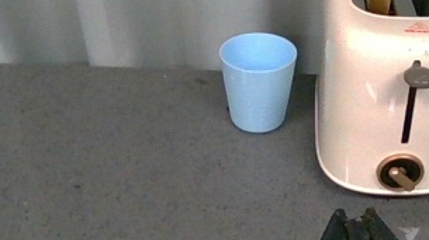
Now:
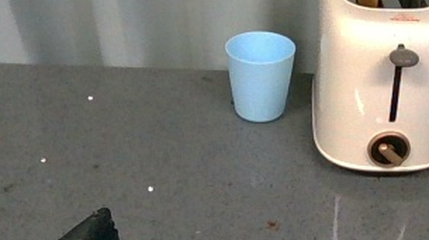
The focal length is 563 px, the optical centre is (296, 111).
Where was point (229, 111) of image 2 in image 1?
[225, 119]
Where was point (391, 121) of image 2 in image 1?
[404, 143]
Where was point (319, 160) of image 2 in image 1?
[323, 180]
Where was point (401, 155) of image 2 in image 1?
[414, 178]
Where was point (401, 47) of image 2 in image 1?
[417, 64]
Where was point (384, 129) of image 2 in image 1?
[396, 152]
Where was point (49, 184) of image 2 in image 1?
[26, 208]
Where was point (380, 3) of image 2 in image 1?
[392, 7]
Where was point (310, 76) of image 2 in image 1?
[312, 79]
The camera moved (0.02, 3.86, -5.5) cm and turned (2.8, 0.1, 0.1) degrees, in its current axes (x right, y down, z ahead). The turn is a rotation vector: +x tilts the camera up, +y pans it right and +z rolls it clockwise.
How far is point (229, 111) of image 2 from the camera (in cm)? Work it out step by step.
Match in image 1: (225, 119)
Lens distortion: small
Without the rotation = (225, 119) rotated by (-2.8, -0.1, -0.1) degrees = (224, 147)
Shift in y = 147 - 111 = 36 px
Pixels from centre = 147 - 111 = 36 px
Depth = (focal length × move down - pixels from centre × move ahead) / shift = (563 × 3.86 - 36 × (-5.5)) / 36 = (2173.18 - (-198)) / 36 = 2371.18 / 36 = 65.9 cm
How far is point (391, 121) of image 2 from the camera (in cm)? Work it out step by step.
Match in image 1: (404, 143)
Lens distortion: small
Without the rotation = (404, 143) rotated by (-2.8, -0.1, -0.1) degrees = (403, 170)
Shift in y = 170 - 121 = 49 px
Pixels from centre = 170 - 111 = 59 px
Depth = (focal length × move down - pixels from centre × move ahead) / shift = (563 × 3.86 - 59 × (-5.5)) / 49 = (2173.18 - (-324.5)) / 49 = 2497.68 / 49 = 51.0 cm
